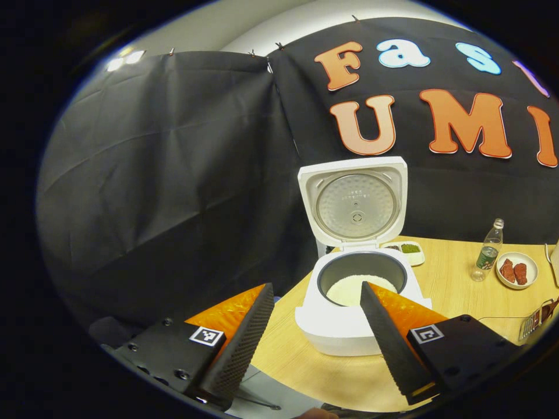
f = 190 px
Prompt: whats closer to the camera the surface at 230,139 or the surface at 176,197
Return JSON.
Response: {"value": "surface at 176,197"}

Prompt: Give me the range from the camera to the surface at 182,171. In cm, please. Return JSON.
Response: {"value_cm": 66.7}

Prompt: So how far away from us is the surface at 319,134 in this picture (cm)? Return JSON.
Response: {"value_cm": 96.7}

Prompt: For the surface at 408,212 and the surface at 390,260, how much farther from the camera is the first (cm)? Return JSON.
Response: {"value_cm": 32.4}

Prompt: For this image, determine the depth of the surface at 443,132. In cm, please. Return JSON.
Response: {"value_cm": 44.3}

